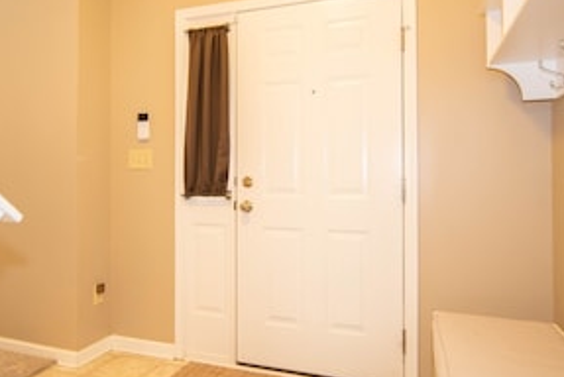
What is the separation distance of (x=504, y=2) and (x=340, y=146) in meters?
0.97

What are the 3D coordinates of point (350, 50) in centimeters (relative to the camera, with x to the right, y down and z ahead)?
(35, -76, 224)

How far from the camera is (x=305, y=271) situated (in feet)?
7.75

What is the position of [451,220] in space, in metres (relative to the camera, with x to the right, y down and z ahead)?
(0.82, 0.15, 2.16)

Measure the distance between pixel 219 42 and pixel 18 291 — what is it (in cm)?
204

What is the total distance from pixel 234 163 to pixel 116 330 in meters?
1.38

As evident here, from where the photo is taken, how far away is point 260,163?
2.41 metres

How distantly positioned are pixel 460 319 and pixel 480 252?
0.40 m

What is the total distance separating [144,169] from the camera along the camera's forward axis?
261cm

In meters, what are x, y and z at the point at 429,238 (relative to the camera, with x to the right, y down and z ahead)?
(0.72, 0.24, 2.18)

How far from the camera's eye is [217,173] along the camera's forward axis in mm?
2419

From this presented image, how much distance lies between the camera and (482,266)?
212 centimetres

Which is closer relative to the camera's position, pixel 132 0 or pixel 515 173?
pixel 515 173

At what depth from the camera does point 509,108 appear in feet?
6.75

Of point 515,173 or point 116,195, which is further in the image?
point 116,195

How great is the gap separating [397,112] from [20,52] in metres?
2.35

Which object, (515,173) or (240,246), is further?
(240,246)

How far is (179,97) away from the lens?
249 centimetres

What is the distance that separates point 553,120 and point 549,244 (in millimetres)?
572

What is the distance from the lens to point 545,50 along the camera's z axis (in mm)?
1709

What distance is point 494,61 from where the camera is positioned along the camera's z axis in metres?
1.85
